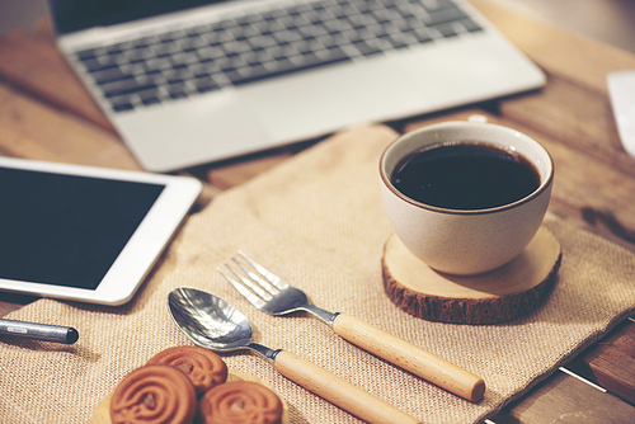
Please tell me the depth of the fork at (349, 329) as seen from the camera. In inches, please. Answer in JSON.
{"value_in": 19.0}

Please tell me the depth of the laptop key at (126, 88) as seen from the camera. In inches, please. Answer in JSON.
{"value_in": 27.1}

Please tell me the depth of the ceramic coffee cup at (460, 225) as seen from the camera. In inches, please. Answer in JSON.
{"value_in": 18.1}

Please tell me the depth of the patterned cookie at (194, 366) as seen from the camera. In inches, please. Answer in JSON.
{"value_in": 17.6}

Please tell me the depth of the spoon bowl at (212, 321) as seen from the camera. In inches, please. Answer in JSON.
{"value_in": 19.7}

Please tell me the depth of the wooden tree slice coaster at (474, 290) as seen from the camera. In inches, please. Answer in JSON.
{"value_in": 19.4}

